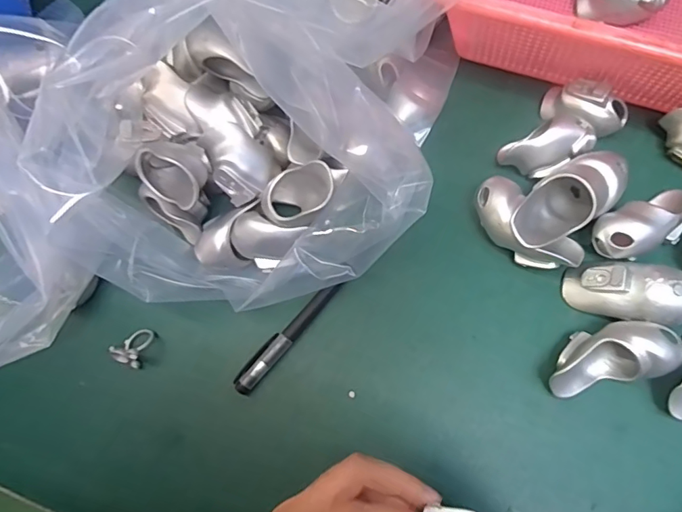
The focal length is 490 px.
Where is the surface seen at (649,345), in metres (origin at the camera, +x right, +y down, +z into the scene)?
(0.180, 0.052, 0.260)

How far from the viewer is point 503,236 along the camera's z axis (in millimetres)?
301

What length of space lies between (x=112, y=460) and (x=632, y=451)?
0.323m

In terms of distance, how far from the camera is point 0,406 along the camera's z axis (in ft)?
1.061

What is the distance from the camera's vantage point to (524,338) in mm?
307

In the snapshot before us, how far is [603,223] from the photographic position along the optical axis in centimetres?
29.7

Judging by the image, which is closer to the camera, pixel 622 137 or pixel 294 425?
pixel 294 425

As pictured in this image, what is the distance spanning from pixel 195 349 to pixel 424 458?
0.542 feet

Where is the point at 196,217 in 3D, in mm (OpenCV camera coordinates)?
(-94, -25, 343)

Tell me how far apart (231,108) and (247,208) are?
2.54 inches

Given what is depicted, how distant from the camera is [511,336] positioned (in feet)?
1.015

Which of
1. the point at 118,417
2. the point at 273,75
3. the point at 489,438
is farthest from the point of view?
the point at 118,417

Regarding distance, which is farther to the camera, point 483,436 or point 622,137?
point 622,137

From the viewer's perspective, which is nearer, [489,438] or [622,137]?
[489,438]

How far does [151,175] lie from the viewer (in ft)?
1.103

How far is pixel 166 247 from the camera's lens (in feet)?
1.111

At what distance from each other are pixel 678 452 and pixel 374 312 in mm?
209

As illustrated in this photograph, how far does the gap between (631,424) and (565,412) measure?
41 millimetres

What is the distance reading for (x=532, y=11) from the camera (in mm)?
277

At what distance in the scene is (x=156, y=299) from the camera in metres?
0.314

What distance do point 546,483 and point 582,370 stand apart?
0.237 ft

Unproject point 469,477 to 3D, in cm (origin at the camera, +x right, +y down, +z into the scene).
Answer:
(8.0, 13.7, 28.7)

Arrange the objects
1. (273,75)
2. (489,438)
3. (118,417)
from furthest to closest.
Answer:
(118,417), (489,438), (273,75)
